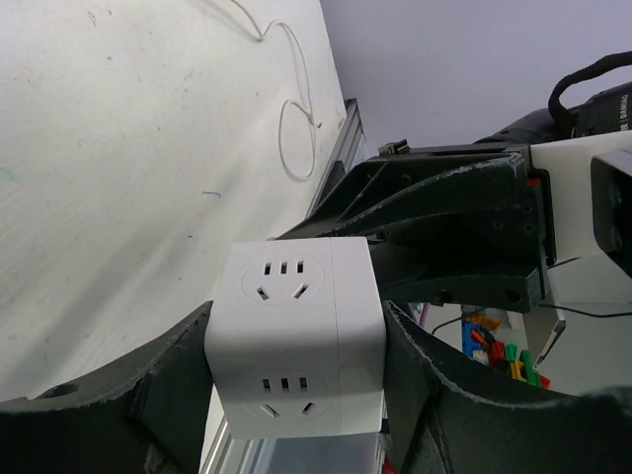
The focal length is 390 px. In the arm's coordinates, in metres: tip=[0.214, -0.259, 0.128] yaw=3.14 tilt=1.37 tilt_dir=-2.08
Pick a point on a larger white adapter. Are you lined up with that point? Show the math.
Larger white adapter: pixel (294, 343)
Going straight down, the gripper lands at: (78, 304)
Offset right in the picture ≈ -0.025 m (as if seen from straight overhead; perspective puts the point's pixel right of the landing spot)
Offset up in the picture ≈ -0.013 m
Picture right, in the arm's axes = (cos(yaw), sin(yaw)) = (cos(3.14), sin(3.14)) = (-1.000, 0.002)
Picture up, in the arm's axes = (-sin(yaw), cos(yaw)) = (-0.002, -1.000)
Move = offset right · picture right + offset up · picture up = -0.025 · (-1.000, 0.002) + (-0.013) · (-0.002, -1.000) = (0.025, 0.013) m
Target = tip + move = (0.214, -0.259) + (0.025, 0.013) = (0.239, -0.246) m
Distance to move = √(0.025² + 0.013²) = 0.028 m
Lined up (within 0.02 m)? 0.028 ≥ 0.02, so no
